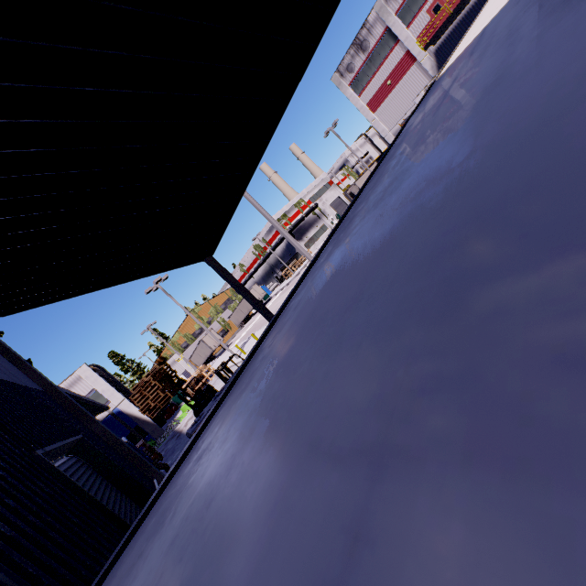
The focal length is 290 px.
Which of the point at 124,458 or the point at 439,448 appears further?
the point at 124,458

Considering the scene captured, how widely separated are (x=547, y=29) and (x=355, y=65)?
4330 cm

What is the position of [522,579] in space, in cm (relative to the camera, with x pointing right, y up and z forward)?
(19, -24, 24)

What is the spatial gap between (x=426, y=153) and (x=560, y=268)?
1.48 metres

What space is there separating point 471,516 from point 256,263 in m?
72.5

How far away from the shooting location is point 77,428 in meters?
5.85

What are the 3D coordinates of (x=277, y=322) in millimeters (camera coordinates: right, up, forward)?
(-95, -187, 1842)

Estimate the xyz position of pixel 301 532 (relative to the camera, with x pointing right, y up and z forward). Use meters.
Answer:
(0.01, -0.39, 0.48)

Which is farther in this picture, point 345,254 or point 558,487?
point 345,254

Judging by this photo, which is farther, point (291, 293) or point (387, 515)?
point (291, 293)

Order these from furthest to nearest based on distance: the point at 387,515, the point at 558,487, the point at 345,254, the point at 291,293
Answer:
the point at 291,293
the point at 345,254
the point at 387,515
the point at 558,487

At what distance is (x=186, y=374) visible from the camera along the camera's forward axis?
39094 millimetres

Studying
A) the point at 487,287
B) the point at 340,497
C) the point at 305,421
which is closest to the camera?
the point at 340,497

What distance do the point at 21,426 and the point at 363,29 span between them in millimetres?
43936

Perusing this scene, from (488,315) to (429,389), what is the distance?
15cm

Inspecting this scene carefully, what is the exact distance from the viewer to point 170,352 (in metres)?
58.2

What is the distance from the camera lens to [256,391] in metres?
1.21

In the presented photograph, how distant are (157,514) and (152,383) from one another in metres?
18.6

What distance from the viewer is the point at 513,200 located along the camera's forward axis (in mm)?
621

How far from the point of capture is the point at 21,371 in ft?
23.1

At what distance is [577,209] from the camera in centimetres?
46

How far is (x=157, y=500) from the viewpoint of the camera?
1.33m

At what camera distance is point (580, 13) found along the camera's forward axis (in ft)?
3.57
